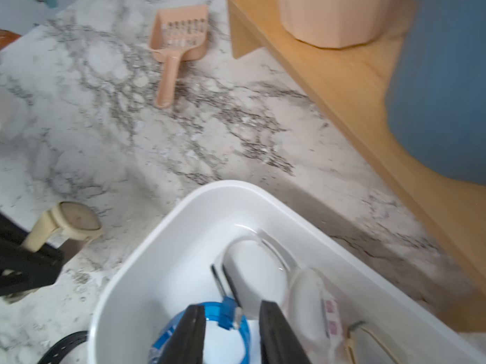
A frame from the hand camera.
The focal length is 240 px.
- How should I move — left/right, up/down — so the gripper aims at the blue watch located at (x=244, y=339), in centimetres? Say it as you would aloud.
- Right by one centimetre and down by eight centimetres
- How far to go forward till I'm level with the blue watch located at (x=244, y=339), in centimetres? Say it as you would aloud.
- Four centimetres
